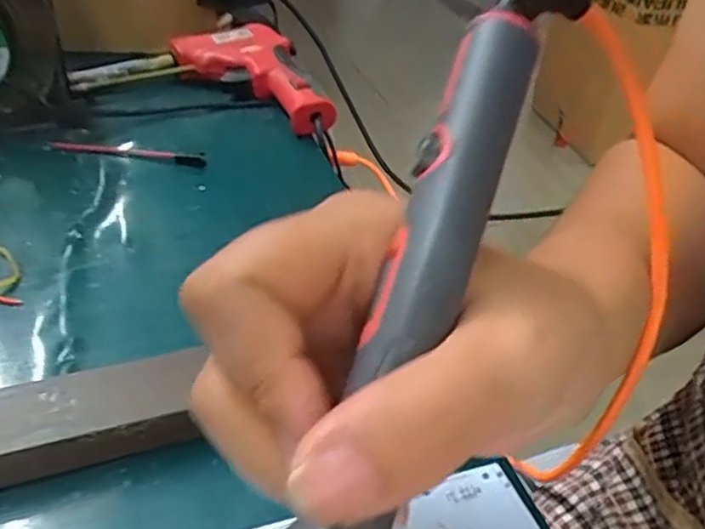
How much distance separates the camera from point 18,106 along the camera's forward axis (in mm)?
432

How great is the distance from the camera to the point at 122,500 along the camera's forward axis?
240mm

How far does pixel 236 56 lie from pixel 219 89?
0.03 m

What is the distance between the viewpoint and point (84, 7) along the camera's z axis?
1.730 ft

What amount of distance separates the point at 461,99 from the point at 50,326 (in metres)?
0.23

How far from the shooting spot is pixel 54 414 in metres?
0.24

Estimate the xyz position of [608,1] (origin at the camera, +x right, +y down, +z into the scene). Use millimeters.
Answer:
(689, -708, 1826)

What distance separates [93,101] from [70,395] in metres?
0.30

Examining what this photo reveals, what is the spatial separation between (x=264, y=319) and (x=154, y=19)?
517mm

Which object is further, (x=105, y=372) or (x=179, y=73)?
(x=179, y=73)

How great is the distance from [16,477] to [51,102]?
29.5cm

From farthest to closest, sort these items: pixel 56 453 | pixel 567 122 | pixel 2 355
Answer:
pixel 567 122
pixel 2 355
pixel 56 453

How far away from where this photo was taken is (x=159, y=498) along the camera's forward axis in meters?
0.24

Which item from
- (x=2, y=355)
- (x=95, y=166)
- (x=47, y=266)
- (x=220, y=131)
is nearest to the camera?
(x=2, y=355)

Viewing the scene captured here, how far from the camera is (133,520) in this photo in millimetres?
235

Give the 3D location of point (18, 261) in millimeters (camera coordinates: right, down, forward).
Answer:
(-167, -1, 340)

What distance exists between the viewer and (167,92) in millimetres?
504

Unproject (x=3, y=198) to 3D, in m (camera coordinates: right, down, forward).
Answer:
(-0.199, -0.038, 0.389)

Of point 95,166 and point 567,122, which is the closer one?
point 95,166

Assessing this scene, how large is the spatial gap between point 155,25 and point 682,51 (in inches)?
17.52

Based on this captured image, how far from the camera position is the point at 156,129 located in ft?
1.53

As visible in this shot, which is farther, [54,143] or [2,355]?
[54,143]

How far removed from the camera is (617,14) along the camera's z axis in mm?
1812
